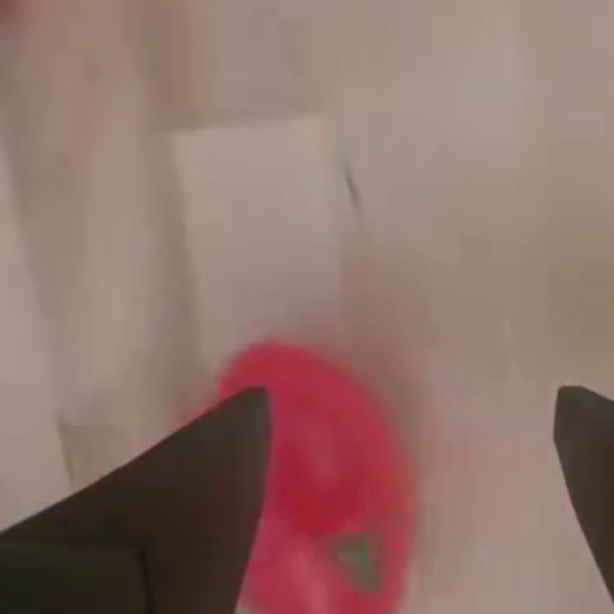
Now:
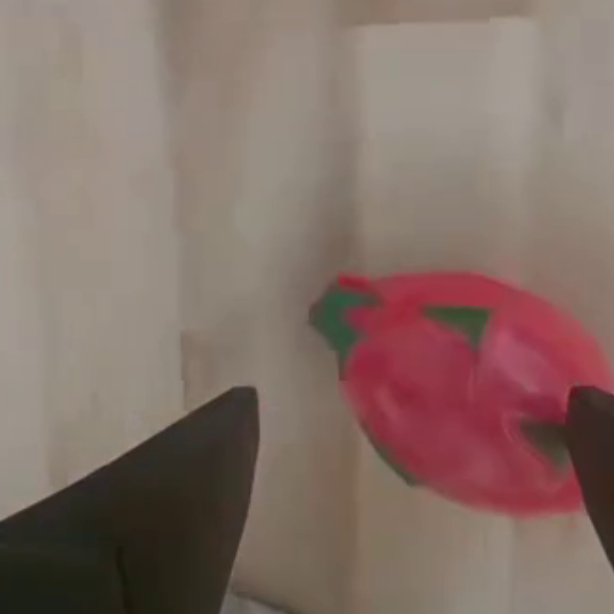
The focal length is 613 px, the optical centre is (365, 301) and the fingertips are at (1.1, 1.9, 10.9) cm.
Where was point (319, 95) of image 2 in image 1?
[148, 200]
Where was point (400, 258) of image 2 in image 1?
[235, 343]
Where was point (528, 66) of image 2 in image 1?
[323, 159]
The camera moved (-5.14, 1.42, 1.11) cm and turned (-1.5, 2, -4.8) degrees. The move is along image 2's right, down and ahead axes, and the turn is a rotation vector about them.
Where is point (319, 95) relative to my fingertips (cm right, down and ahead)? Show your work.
Match in image 1: (148, 200)
Lens distortion: small
Without the rotation = (148, 200) rotated by (1.5, -2, 4.8) degrees = (133, 163)
Disparity in x = 133 - 319 = -186 px
Pixels from centre = 133 - 365 = -232 px
Depth = (focal length × move right - pixels from centre × move ahead) / disparity = (613 × (-5.14) - (-232) × 1.11) / (-186) = (-3150.82 - (-257.52)) / (-186) = -2893.3 / (-186) = 15.6 cm
Right of the camera = (x - centre x) × depth / focal length = (319 - 365) × 15.6 / 613 = -1.2 cm
Down from the camera = (y - centre y) × depth / focal length = (95 - 301) × 15.6 / 613 = -5.2 cm
From the fingertips = (right, down, depth) - fingertips = (-1.2, -5.2, 15.6) - (1.1, 1.9, 10.9) = (-2.3, -7.1, 4.7) cm
Would closing now pinch that exact spot? no
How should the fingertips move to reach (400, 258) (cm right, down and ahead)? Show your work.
Match in image 1: (235, 343)
Lens distortion: small
Without the rotation = (235, 343) rotated by (1.5, -2, 4.8) degrees = (210, 315)
Disparity in x = 210 - 400 = -190 px
Pixels from centre = 210 - 365 = -155 px
Depth = (focal length × move right - pixels from centre × move ahead) / disparity = (613 × (-5.14) - (-155) × 1.11) / (-190) = (-3150.82 - (-172.05)) / (-190) = -2978.77 / (-190) = 15.7 cm
Right of the camera = (x - centre x) × depth / focal length = (400 - 365) × 15.7 / 613 = 0.9 cm
Down from the camera = (y - centre y) × depth / focal length = (258 - 301) × 15.7 / 613 = -1.1 cm
From the fingertips = (right, down, depth) - fingertips = (0.9, -1.1, 15.7) - (1.1, 1.9, 10.9) = (-0.2, -3.0, 4.8) cm
Would closing now pinch that exact spot? no
